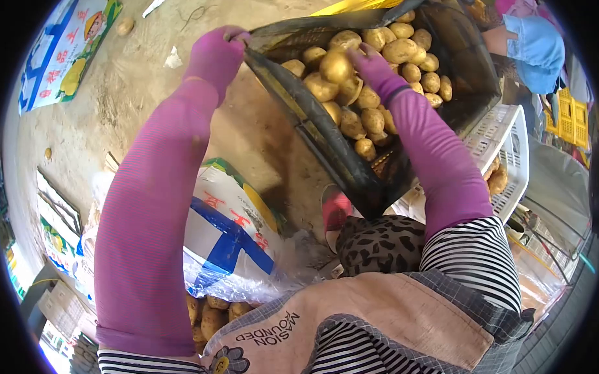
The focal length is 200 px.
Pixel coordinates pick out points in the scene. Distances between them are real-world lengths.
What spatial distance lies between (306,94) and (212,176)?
0.247 meters

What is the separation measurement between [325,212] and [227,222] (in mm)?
348

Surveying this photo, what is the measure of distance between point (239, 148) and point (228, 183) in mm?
167

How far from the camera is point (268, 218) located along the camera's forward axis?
1.535ft

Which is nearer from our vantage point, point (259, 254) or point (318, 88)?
point (259, 254)

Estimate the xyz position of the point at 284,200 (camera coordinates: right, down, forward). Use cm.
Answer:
(-4.4, 4.0, 60.0)

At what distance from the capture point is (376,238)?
0.972 ft

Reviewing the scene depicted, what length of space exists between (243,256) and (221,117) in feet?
1.292

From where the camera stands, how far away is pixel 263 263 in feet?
1.049

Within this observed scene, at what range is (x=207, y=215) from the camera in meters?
0.283

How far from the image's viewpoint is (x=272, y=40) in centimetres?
25.8

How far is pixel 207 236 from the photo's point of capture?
0.254 meters

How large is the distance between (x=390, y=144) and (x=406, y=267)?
0.365 metres

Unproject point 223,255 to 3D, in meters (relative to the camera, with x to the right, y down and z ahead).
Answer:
(-0.104, 0.094, 0.248)

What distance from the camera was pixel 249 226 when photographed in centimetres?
34.4

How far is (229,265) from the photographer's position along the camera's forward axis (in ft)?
0.788

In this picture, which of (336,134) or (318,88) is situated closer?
(336,134)

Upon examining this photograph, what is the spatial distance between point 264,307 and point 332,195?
397 mm

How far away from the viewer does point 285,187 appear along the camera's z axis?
0.588 metres

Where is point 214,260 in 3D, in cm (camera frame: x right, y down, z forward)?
(-11.1, 9.6, 23.2)
